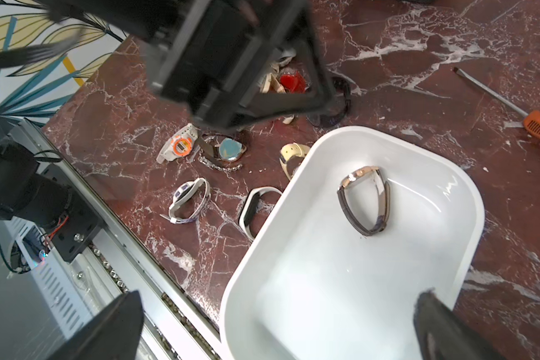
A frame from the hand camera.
Q1. Gripper yanks the brown-strapped watch at pixel <356, 177> sideways, camera view: which way does it go, right or left?
A1. Left.

Q2. On a round trip from its current spot to the brown-strapped watch at pixel <356, 177> and back, does the gripper's outbound leg head left in the camera view?
A2. No.

